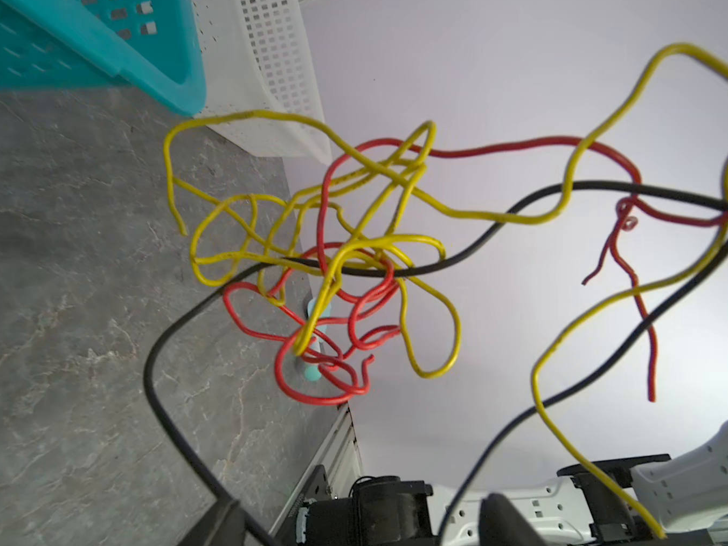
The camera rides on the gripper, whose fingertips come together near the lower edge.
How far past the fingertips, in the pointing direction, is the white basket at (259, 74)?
27.5 centimeters.
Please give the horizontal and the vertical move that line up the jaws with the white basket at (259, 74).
Left: 7.1 centimeters, up: 11.5 centimeters.
